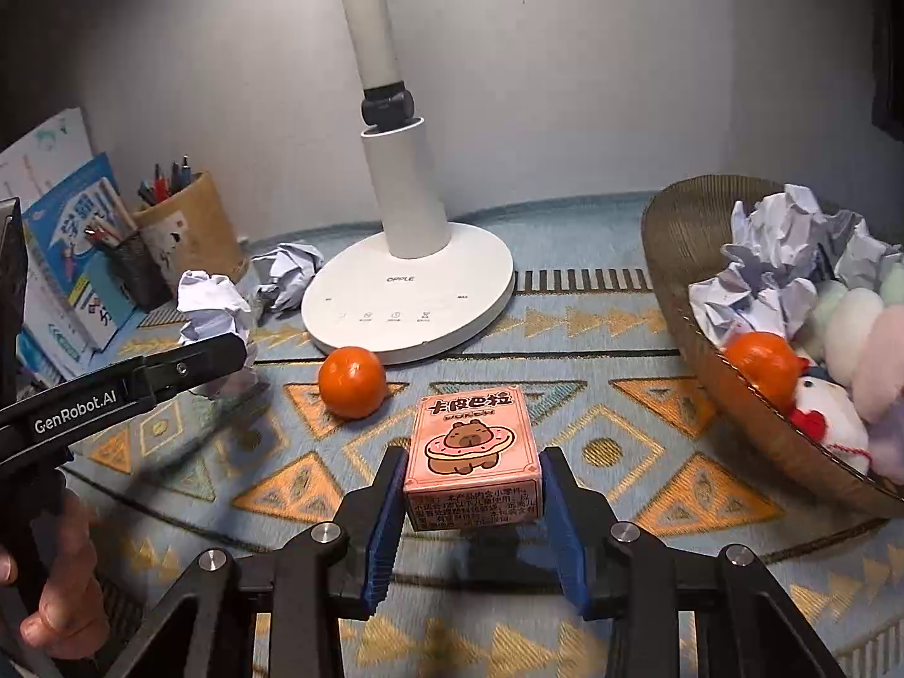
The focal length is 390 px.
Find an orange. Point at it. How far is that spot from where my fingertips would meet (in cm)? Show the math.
Where the fingertips would meet: at (473, 465), depth ≈ 12.9 cm
Orange: at (351, 381), depth ≈ 19.7 cm
Forward = object depth - fingertip depth = 19.7 - 12.9 = 6.8 cm
Right of the fingertips ≈ -6.2 cm
Down from the fingertips ≈ -2.4 cm
Straight-line distance = √(forward² + right² + down²) = √(6.8² + (-6.2)² + (-2.4)²) = 9.5 cm
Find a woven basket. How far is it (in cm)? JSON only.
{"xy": [675, 264], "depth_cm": 21.1}
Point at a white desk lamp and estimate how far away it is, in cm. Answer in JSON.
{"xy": [408, 301], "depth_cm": 25.5}
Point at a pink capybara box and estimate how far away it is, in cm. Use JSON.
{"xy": [470, 452], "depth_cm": 11.4}
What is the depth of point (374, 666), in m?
0.12
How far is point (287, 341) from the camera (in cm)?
27.3
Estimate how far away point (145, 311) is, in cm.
36.4
